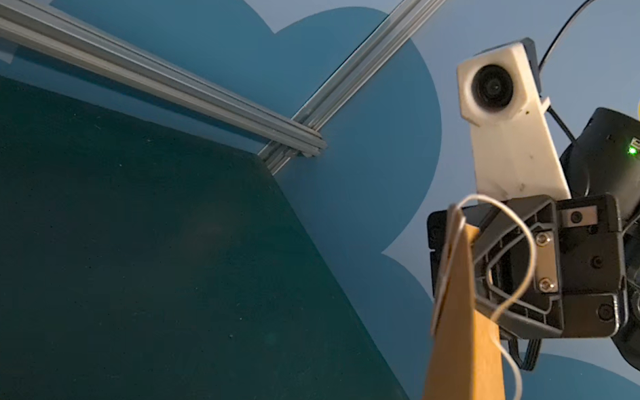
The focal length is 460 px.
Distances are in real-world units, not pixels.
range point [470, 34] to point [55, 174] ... 57.6 centimeters
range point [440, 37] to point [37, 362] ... 65.2 centimeters
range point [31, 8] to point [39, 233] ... 18.9 centimeters
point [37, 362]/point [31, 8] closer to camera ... point [37, 362]
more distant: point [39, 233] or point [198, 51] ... point [198, 51]
